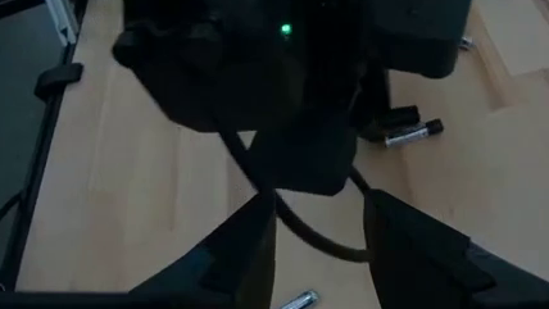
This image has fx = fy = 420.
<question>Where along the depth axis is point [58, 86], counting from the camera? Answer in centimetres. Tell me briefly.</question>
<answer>Estimated at 46.6 cm.</answer>
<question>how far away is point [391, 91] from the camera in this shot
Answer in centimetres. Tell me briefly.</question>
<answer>It's 33.5 cm away.</answer>
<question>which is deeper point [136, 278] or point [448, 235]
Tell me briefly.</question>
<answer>Point [136, 278] is deeper.</answer>
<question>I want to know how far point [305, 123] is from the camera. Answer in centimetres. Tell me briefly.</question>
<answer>That's 23.4 cm.</answer>
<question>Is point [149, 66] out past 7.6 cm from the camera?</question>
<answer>yes</answer>
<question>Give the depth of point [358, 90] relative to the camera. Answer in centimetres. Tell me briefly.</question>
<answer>I'd say 23.7 cm.</answer>
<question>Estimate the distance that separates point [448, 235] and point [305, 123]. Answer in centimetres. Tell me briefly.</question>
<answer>It's about 15.9 cm.</answer>
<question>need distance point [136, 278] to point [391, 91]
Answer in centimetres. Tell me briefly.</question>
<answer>roughly 24.8 cm</answer>
